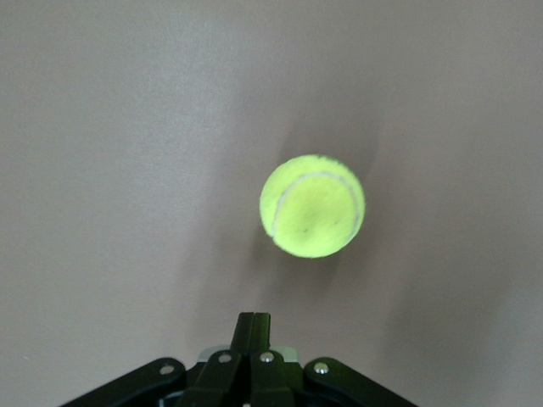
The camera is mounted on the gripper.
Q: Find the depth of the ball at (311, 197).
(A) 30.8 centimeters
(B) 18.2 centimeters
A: B
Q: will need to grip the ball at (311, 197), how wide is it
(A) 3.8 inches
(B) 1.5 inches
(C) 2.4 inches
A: C
